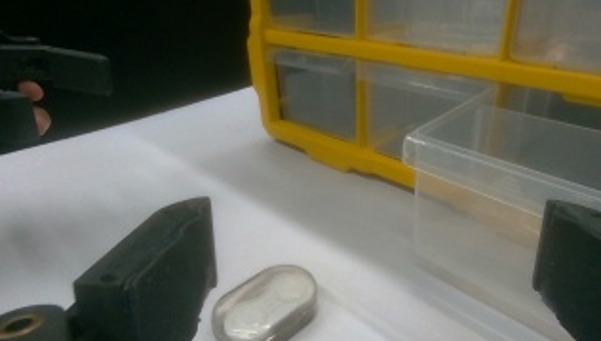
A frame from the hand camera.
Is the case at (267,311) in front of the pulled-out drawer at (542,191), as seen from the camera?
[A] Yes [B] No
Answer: [B]
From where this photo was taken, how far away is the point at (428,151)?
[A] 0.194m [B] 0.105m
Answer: [A]
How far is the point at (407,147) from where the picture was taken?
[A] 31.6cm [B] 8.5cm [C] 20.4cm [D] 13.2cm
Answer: [C]
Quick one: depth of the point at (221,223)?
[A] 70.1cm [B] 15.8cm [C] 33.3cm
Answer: [C]
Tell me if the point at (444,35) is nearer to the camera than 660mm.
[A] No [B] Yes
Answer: [B]
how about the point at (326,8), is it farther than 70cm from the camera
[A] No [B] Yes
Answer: [A]
